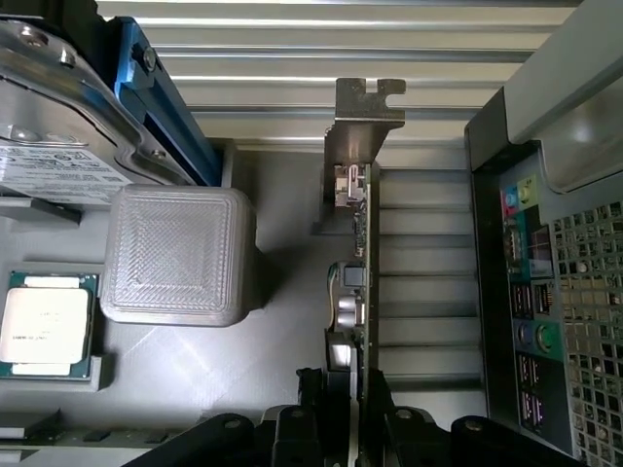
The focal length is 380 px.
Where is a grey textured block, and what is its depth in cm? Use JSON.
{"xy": [174, 252], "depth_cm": 7.5}
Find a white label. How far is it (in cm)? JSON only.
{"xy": [58, 166], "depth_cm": 13.9}
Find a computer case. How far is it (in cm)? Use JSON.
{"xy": [530, 292], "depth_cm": 18.5}
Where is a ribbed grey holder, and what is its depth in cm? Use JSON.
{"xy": [428, 282], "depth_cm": 22.1}
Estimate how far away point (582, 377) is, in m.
0.151
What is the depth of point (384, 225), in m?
0.227
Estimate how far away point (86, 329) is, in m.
0.195
